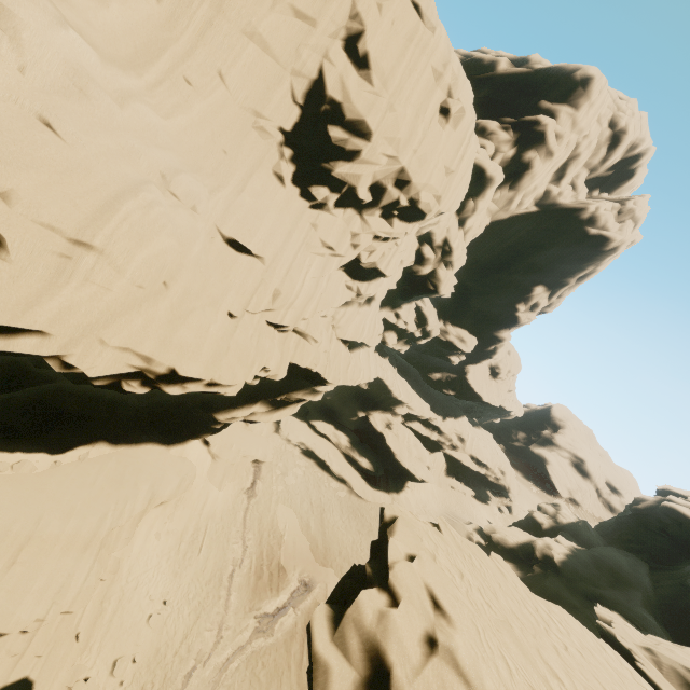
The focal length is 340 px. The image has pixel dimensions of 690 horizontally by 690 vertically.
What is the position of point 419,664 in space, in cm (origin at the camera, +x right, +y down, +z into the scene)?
(132, 561, 605)

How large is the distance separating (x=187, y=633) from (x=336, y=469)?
18.1 m

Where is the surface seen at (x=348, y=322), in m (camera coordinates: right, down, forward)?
(0.25, -1.44, 22.44)

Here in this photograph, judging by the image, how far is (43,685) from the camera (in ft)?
46.9

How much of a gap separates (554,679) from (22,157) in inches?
555

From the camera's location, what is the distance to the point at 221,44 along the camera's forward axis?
11.0m

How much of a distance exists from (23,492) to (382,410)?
1276 inches

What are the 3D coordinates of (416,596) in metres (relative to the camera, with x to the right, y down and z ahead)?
(1.49, 5.25, 7.19)

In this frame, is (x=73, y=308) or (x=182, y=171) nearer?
(x=73, y=308)

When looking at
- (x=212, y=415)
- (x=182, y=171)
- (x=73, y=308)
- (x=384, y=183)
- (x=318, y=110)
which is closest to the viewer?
(x=73, y=308)

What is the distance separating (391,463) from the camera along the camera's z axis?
38281mm

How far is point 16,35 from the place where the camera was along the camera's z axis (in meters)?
5.53

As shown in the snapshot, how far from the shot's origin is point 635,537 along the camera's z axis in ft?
116

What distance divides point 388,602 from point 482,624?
2.04 metres

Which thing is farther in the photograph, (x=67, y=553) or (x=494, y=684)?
(x=67, y=553)

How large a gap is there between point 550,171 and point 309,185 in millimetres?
29676

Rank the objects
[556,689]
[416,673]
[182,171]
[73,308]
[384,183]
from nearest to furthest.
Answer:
[416,673] < [73,308] < [556,689] < [182,171] < [384,183]

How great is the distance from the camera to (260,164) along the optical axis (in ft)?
44.3

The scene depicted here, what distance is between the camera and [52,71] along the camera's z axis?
20.2 ft

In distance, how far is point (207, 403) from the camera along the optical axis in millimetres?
21125

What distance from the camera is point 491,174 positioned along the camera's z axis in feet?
80.7

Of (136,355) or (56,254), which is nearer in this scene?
(56,254)

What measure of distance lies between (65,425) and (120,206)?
1820cm
